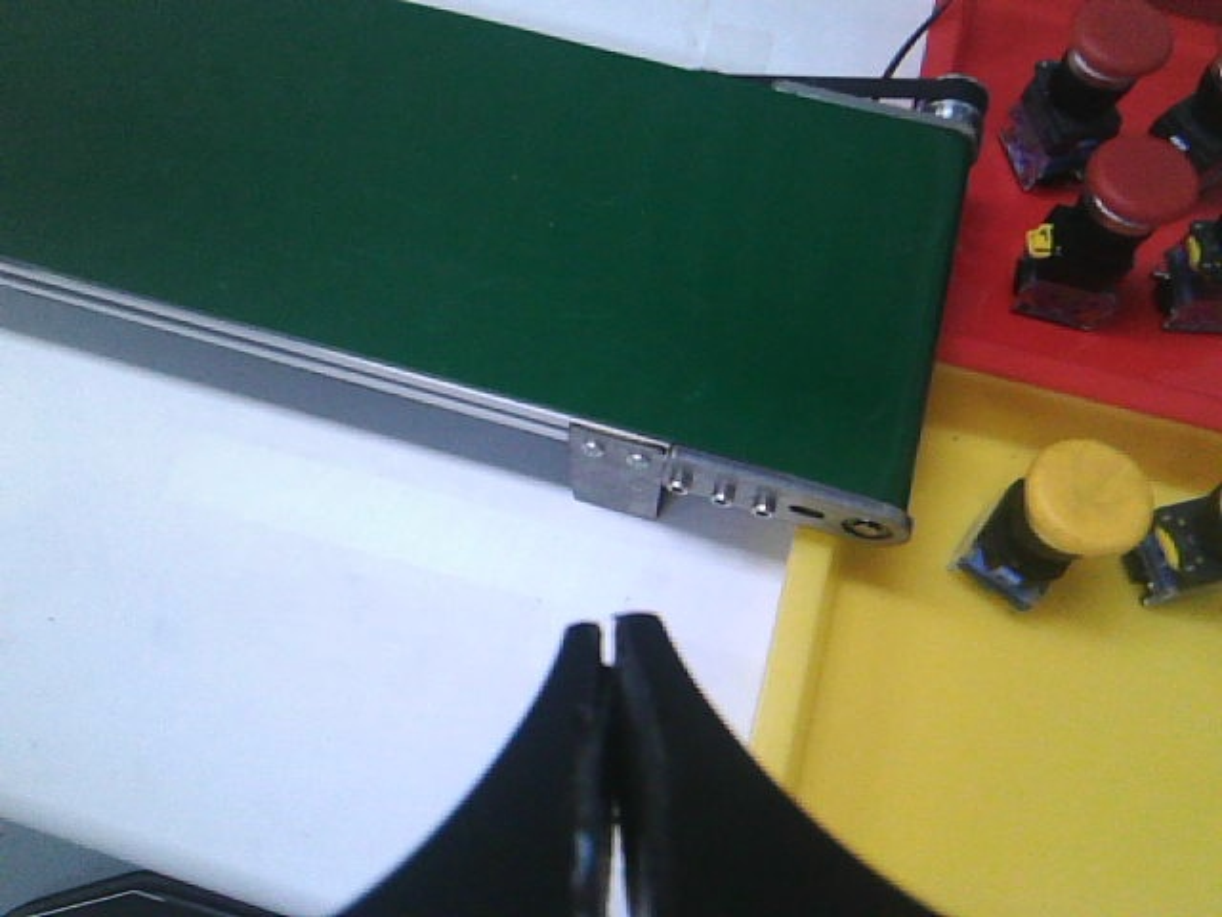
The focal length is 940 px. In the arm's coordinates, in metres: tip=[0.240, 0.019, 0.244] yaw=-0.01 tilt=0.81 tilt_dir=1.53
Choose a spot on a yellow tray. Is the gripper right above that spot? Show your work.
Yellow tray: pixel (1020, 763)
Where the gripper would land: (605, 820)
Offset right in the image ~ 0.144 m
Offset up in the image ~ 0.016 m
Image right, in the arm's axes = (cos(yaw), sin(yaw)) = (cos(-0.01), sin(-0.01)) = (1.000, -0.010)
Image up, in the arm's axes = (-sin(yaw), cos(yaw)) = (0.010, 1.000)
Move = offset right * image right + offset up * image up = 0.144 * (1.000, -0.010) + 0.016 * (0.010, 1.000) = (0.144, 0.015) m
Target = tip + move = (0.240, 0.019) + (0.144, 0.015) = (0.384, 0.034) m
Length of the move = sqrt(0.144**2 + 0.015**2) = 0.145 m
Lined up (within 0.02 m)? 0.145 >= 0.02, so no
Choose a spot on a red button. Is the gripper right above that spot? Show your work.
Red button: pixel (1121, 37)
Where the gripper would land: (605, 820)
Offset right in the image ~ 0.198 m
Offset up in the image ~ 0.269 m
Image right, in the arm's axes = (cos(yaw), sin(yaw)) = (cos(-0.01), sin(-0.01)) = (1.000, -0.010)
Image up, in the arm's axes = (-sin(yaw), cos(yaw)) = (0.010, 1.000)
Move = offset right * image right + offset up * image up = 0.198 * (1.000, -0.010) + 0.269 * (0.010, 1.000) = (0.201, 0.267) m
Target = tip + move = (0.240, 0.019) + (0.201, 0.267) = (0.441, 0.286) m
Length of the move = sqrt(0.201**2 + 0.267**2) = 0.334 m
Lined up (within 0.02 m)? 0.334 >= 0.02, so no
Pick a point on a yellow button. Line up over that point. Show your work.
Yellow button: pixel (1089, 491)
Where the gripper would land: (605, 820)
Offset right in the image ~ 0.148 m
Offset up in the image ~ 0.086 m
Image right, in the arm's axes = (cos(yaw), sin(yaw)) = (cos(-0.01), sin(-0.01)) = (1.000, -0.010)
Image up, in the arm's axes = (-sin(yaw), cos(yaw)) = (0.010, 1.000)
Move = offset right * image right + offset up * image up = 0.148 * (1.000, -0.010) + 0.086 * (0.010, 1.000) = (0.149, 0.085) m
Target = tip + move = (0.240, 0.019) + (0.149, 0.085) = (0.389, 0.104) m
Length of the move = sqrt(0.149**2 + 0.085**2) = 0.172 m
Already lined up (within 0.02 m)? 0.172 >= 0.02, so no
